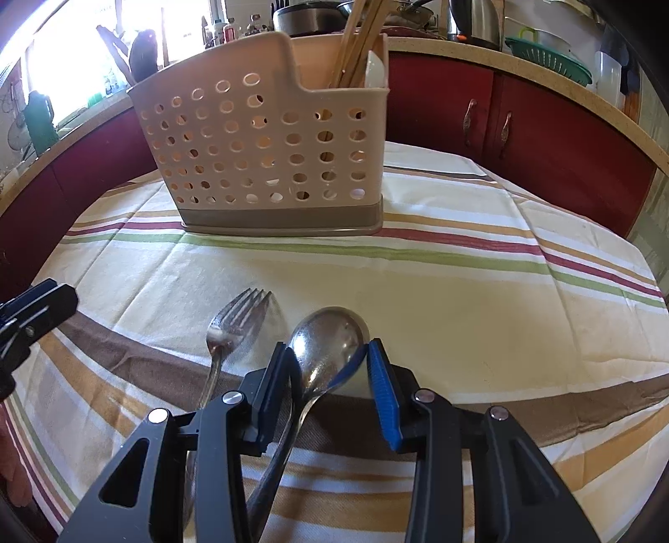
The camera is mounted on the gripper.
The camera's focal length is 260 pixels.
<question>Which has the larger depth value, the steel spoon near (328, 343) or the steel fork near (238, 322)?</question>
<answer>The steel fork.</answer>
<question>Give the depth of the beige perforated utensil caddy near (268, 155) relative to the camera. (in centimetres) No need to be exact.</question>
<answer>14 centimetres.</answer>
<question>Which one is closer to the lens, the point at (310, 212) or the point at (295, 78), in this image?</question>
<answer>The point at (295, 78).</answer>
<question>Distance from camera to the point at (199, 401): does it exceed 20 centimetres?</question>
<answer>No.</answer>
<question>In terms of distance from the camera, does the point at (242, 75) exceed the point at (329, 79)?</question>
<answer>No.</answer>
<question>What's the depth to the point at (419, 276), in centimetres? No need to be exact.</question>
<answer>16 centimetres.</answer>
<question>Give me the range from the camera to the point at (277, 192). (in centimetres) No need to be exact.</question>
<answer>17 centimetres.</answer>
